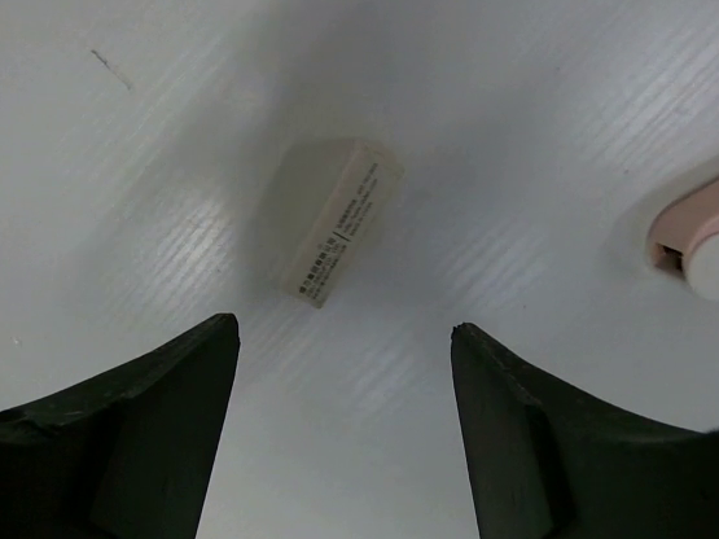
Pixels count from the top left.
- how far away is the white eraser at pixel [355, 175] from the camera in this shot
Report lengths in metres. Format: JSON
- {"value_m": 0.156}
